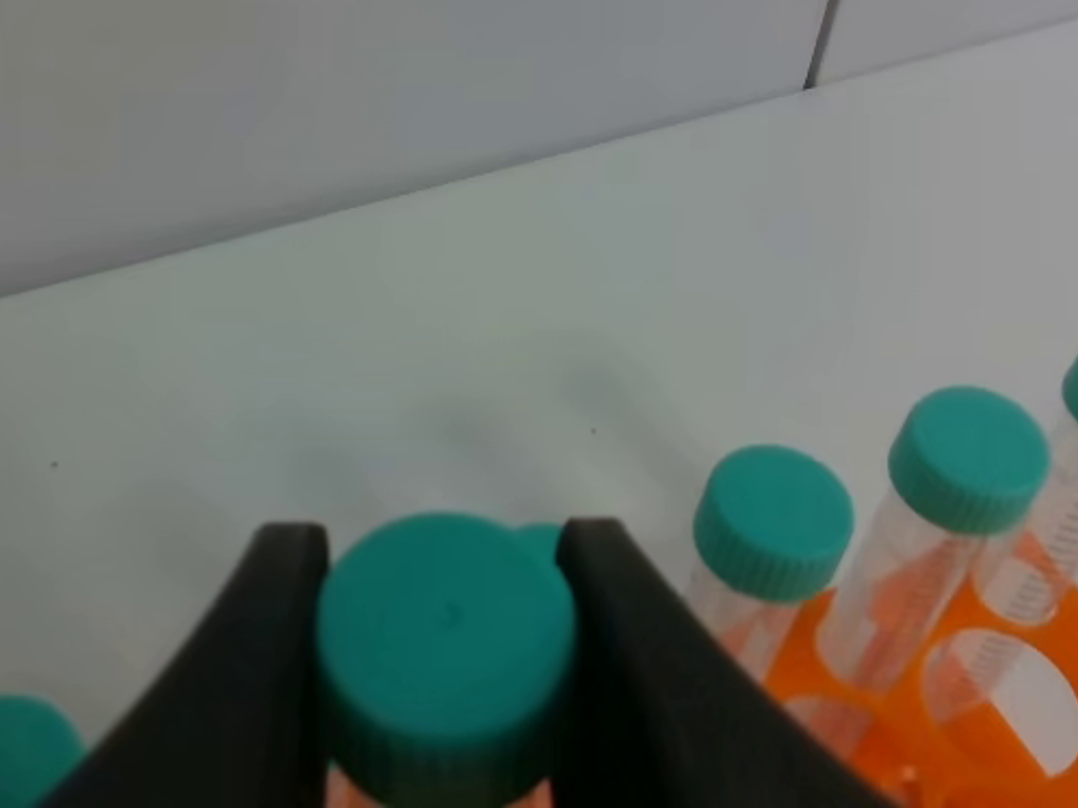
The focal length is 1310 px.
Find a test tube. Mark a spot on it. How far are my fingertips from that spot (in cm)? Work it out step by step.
Where the fingertips would meet: at (446, 614), depth ≈ 12.4 cm
Test tube: at (447, 644), depth ≈ 9.8 cm
Forward = object depth - fingertip depth = 9.8 - 12.4 = -2.6 cm
Right of the fingertips ≈ -0.1 cm
Down from the fingertips ≈ -0.4 cm
Total distance = √(forward² + right² + down²) = √((-2.6)² + (-0.1)² + (-0.4)²) = 2.6 cm
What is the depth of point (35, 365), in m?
0.36
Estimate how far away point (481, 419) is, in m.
0.36
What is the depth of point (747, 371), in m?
0.38
